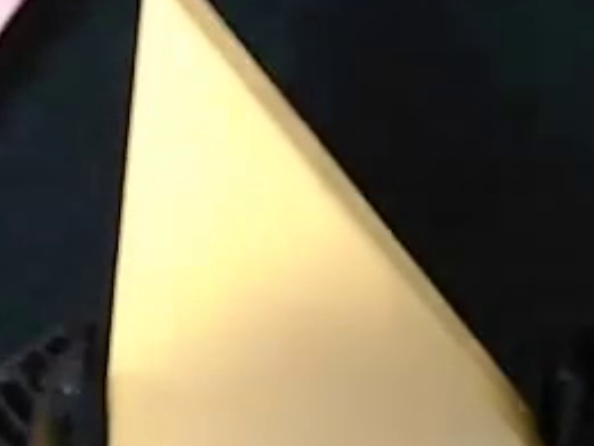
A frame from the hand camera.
Question: So how far is the spot at <529, 85> from the spot at <51, 199>, in inches? Answer in a sentence.
Answer: Taking depth into account, the spot at <529, 85> and the spot at <51, 199> are 2.4 in apart.

Question: What's the camera depth reading for the spot at <401, 224>, in inches? Answer in a sentence.
Answer: The image puts the spot at <401, 224> at a depth of 5.4 in.

Question: At what distance from the camera does the spot at <85, 394> appear, in inches? Answer in a sentence.
Answer: From where the picture was taken, the spot at <85, 394> is about 4.5 in away.

Question: How far into the scene is the spot at <306, 87>, counting from the camera, in inches? Answer in a sentence.
Answer: Measured from the camera, the spot at <306, 87> is 4.9 in away.

Question: distance camera the spot at <51, 199>
In inches, please. Tell me briefly.
Answer: The depth of the spot at <51, 199> is 5.2 in.

Question: How far from the camera would you say the spot at <12, 235> is, in inches? Tell me briefly.
Answer: The scene depth at the spot at <12, 235> is 5.3 in.

Question: Looking at this photo, what's the depth of the spot at <460, 215>, in inches? Answer in a sentence.
Answer: In this image, the depth of the spot at <460, 215> is roughly 5.4 in.

Question: Tell me the distance from the viewpoint to the spot at <529, 85>. In inches, please. Answer in a sentence.
Answer: In this image, the depth of the spot at <529, 85> is roughly 5.0 in.

